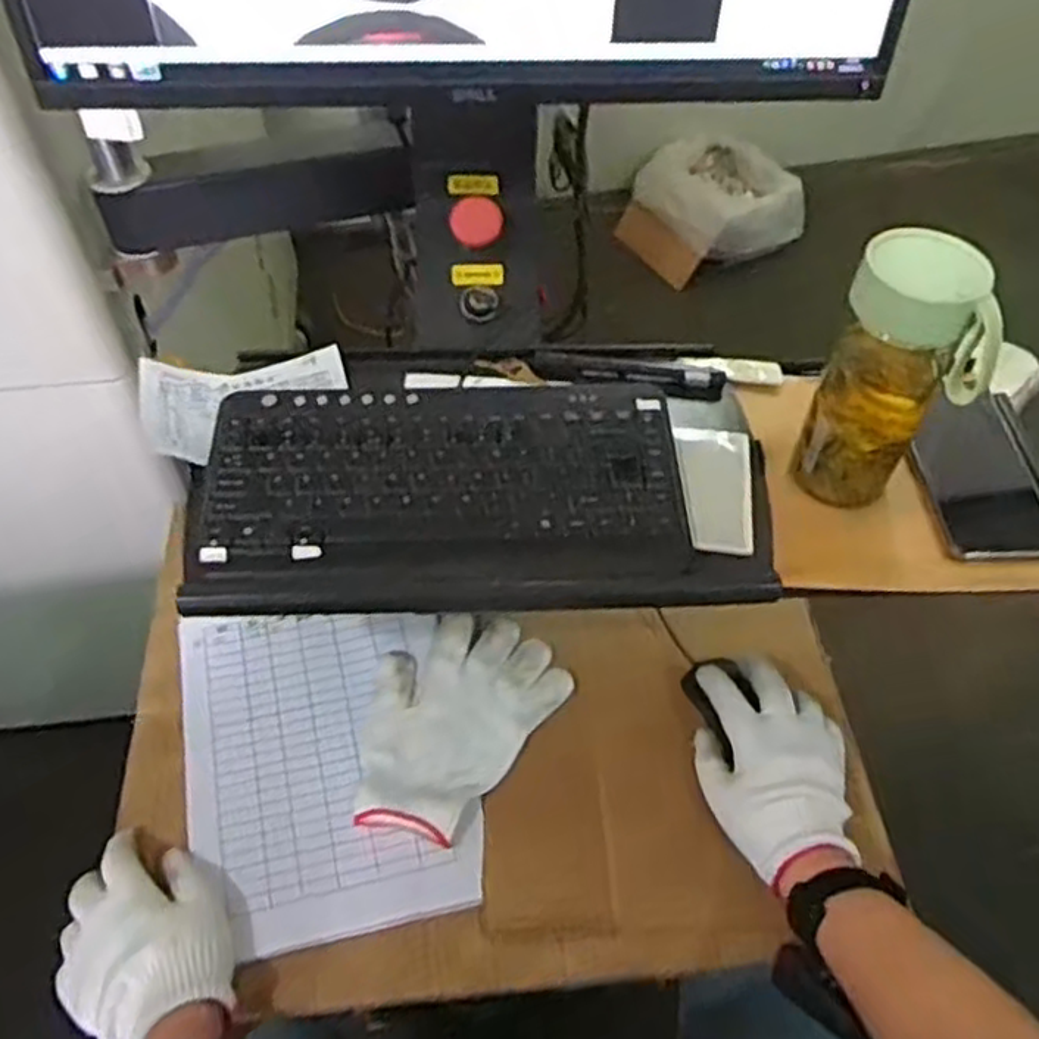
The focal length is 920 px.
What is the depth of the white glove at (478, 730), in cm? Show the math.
Edges: (518, 624), (355, 825)
Actual span ≈ 20.2 cm
Span in the image = √((518 − 355)² + (825 − 624)²) = 259 px
Distance = focal length × actual span / span in the image = 920 × 20.2 / 259 = 71.8 cm
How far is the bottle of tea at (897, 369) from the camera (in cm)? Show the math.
Edges: (950, 233), (854, 508)
Actual span ≈ 18.5 cm
Span in the image = √((950 − 854)² + (508 − 233)²) = 291 px
Distance = focal length × actual span / span in the image = 920 × 18.5 / 291 = 58.5 cm
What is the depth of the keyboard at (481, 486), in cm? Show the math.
Edges: (186, 505), (765, 494)
Actual span ≈ 39.6 cm
Span in the image = √((765 − 186)² + (505 − 494)²) = 579 px
Distance = focal length × actual span / span in the image = 920 × 39.6 / 579 = 62.9 cm
